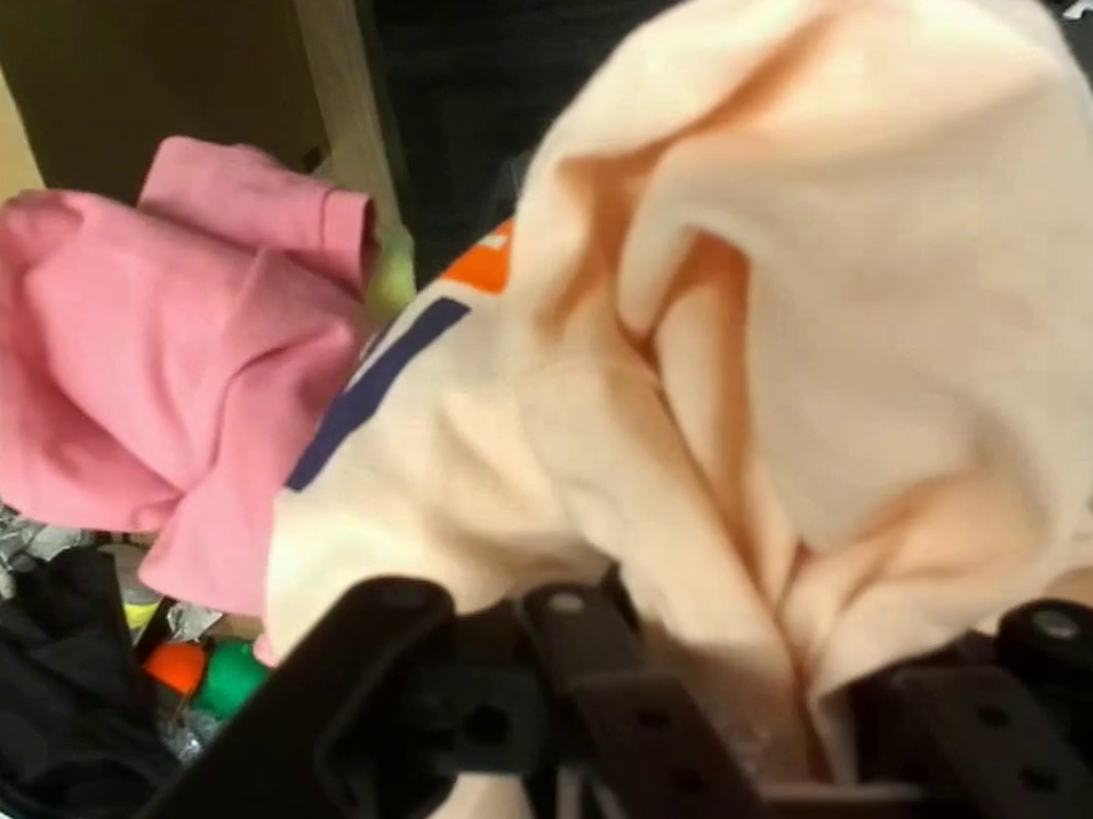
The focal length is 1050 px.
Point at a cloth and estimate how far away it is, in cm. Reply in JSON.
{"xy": [172, 307], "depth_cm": 28.3}
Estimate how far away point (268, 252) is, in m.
0.29
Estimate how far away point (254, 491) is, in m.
0.27
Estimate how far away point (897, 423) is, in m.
0.12
